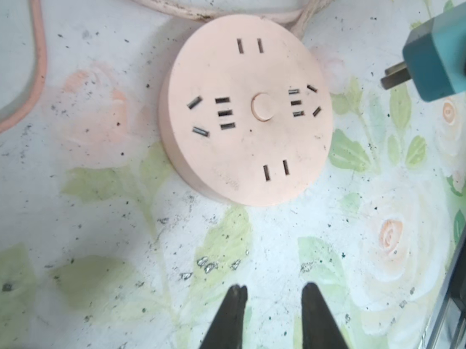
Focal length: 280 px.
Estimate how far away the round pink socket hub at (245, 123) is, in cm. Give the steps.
Real size ≈ 9.8 cm
Edge pixels: (237, 202), (256, 16)
Size in the image = √((256 - 237)² + (202 - 16)²) = 187 px
Distance = focal length × real size / size in the image = 280 × 9.8 / 187 = 14.7 cm
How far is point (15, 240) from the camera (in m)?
0.121
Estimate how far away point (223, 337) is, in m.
0.071
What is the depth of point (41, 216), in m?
0.126
